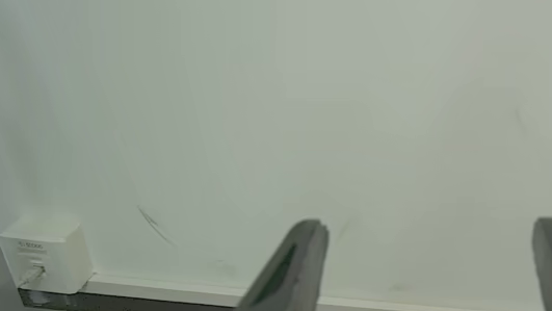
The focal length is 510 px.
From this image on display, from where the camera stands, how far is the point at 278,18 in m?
0.547

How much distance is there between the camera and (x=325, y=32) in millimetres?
541

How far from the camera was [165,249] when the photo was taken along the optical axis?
729 millimetres

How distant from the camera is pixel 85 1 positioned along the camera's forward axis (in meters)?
0.591

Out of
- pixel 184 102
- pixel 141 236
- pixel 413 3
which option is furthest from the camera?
pixel 141 236

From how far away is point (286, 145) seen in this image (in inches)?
24.14

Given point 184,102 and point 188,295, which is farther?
point 188,295

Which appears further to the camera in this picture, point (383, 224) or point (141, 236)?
point (141, 236)

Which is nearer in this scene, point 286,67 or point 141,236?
point 286,67

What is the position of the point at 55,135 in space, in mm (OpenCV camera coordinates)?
(-252, -23, 680)

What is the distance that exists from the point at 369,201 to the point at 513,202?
177mm

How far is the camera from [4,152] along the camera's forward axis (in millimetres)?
709

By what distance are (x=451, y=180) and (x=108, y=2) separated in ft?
1.372

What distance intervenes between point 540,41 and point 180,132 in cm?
41.7

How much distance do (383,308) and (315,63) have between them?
35.1cm

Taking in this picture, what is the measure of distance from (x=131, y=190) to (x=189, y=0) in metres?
0.257

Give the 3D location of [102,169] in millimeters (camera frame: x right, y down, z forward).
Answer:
(-203, 16, 688)

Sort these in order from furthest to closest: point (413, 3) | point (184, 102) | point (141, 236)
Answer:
1. point (141, 236)
2. point (184, 102)
3. point (413, 3)

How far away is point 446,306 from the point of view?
67.6cm

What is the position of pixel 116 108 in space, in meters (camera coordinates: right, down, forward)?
(-0.175, -0.053, 0.642)

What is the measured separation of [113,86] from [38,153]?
0.467ft

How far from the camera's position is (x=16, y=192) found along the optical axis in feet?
2.417

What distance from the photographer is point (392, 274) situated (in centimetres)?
67.0
